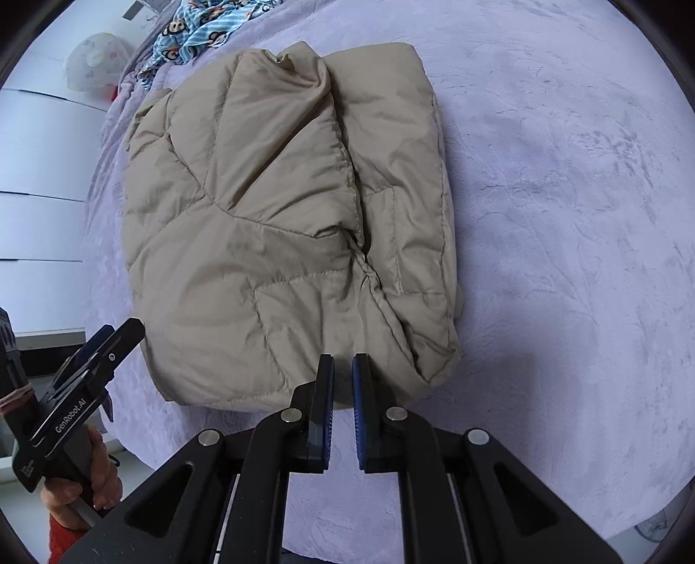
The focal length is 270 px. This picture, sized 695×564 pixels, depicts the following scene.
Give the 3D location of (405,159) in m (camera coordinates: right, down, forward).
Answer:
(0.032, -0.068, 0.117)

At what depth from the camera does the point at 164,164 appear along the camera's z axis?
14.8 centimetres

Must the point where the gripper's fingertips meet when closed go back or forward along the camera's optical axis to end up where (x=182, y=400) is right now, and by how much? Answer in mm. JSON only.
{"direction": "forward", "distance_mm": 24}

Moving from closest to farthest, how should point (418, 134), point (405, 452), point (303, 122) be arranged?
point (405, 452) → point (418, 134) → point (303, 122)

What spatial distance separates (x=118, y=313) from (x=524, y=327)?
61.3cm

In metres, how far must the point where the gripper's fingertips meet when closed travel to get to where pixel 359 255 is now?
0.058

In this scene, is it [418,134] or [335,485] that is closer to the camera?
[418,134]

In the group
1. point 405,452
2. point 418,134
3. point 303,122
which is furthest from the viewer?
point 303,122

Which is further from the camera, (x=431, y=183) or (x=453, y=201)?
(x=453, y=201)

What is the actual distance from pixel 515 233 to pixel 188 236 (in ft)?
0.648

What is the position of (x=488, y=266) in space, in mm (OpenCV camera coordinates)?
(82, -17, 132)

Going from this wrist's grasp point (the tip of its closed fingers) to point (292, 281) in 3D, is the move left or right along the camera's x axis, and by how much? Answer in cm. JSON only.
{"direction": "left", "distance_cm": 2.5}

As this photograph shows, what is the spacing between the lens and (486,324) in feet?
0.431

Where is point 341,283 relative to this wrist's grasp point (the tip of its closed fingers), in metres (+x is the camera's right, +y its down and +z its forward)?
(0.000, -0.043, 0.001)

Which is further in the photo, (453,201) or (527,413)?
(453,201)

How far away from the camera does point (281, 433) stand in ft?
0.222

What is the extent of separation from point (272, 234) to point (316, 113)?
83 millimetres

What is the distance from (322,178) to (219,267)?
73 mm

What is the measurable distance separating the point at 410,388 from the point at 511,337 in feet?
0.218

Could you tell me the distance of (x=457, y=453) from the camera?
6.3cm

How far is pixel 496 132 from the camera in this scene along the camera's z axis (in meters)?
0.137

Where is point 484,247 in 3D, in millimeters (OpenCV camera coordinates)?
(83, -29, 136)

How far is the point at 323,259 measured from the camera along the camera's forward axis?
13.0 centimetres

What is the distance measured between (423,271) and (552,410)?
0.119 meters

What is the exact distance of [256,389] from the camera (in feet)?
0.428

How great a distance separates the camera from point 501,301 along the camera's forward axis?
127 mm

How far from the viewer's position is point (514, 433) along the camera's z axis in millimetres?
121
